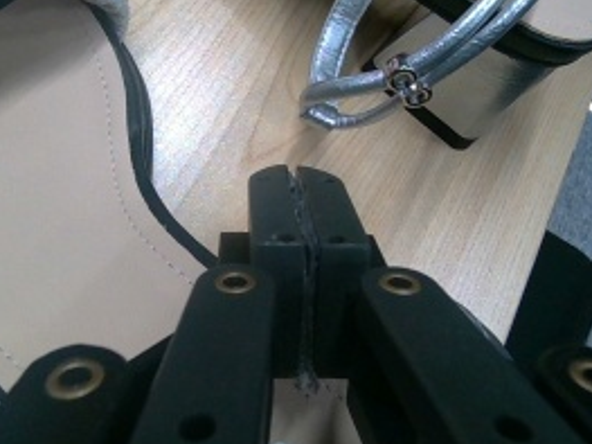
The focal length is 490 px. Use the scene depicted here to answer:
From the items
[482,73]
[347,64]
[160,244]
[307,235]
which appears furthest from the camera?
[347,64]

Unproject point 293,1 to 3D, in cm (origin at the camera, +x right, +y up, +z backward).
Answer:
(-0.1, 8.3, -18.2)

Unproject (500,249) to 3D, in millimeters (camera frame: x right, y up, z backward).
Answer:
(70, -9, -173)

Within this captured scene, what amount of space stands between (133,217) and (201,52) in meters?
0.066

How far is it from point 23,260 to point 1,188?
1.7 cm

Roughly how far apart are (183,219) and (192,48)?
0.202 ft

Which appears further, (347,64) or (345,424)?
(347,64)

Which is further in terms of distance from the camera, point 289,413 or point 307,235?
point 289,413

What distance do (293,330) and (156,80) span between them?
0.103 metres

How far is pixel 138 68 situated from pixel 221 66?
0.092 ft

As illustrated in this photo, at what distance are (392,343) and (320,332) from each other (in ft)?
0.074

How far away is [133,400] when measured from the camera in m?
0.060

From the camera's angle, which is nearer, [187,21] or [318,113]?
[318,113]

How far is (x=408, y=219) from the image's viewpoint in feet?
0.541

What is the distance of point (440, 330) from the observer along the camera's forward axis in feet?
0.221

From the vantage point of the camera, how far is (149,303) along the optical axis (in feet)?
0.371

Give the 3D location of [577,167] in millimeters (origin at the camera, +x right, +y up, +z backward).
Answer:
(587, 114, -1066)

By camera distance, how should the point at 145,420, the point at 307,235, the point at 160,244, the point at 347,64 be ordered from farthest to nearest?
the point at 347,64
the point at 160,244
the point at 307,235
the point at 145,420

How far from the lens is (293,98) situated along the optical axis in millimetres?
167

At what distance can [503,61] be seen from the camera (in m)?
0.150

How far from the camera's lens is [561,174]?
194 millimetres

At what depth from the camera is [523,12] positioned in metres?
0.118

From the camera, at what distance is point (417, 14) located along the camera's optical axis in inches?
7.34
